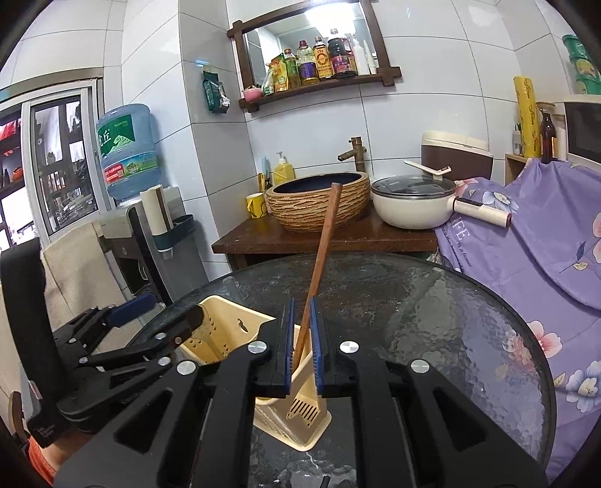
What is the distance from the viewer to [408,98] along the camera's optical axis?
2.565 ft

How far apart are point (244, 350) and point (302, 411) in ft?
0.44

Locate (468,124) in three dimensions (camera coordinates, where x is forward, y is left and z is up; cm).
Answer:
(72.4, -74.6, 52.2)

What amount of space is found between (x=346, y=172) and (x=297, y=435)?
0.94 m

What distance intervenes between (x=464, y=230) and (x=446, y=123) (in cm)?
56.7

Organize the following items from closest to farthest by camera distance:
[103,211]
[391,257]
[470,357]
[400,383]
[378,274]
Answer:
1. [400,383]
2. [470,357]
3. [378,274]
4. [391,257]
5. [103,211]

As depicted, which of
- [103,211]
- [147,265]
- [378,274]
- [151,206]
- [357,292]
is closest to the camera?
[357,292]

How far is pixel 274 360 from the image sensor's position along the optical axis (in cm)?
7.3

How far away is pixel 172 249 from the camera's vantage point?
2.601 feet

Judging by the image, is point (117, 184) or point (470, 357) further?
point (117, 184)

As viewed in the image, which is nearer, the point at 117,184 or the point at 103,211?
the point at 117,184

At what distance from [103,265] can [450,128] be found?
66.59 inches

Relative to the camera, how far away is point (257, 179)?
117.2 cm

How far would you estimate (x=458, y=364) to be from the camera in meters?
0.23

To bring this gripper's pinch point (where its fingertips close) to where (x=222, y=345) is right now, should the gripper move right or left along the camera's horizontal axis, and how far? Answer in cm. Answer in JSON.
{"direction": "left", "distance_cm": 9.2}

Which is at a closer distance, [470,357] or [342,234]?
[470,357]

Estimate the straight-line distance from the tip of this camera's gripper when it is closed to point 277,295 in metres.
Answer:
0.37

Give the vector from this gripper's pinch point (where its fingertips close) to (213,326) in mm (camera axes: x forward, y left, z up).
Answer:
(107, 98, -59)

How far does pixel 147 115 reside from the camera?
0.70 metres

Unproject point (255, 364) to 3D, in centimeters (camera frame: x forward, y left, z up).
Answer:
(6.9, 1.5, -4.1)

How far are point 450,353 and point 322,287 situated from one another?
11.53 inches

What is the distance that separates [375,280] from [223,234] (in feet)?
2.24

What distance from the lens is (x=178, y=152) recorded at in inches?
31.45

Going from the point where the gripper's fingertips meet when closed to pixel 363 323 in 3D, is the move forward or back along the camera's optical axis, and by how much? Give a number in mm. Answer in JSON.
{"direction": "forward", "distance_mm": 236}

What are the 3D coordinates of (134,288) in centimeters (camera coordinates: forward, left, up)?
(89.0, 79.7, -22.0)

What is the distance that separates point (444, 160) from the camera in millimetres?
650

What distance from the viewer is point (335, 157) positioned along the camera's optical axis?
3.322 feet
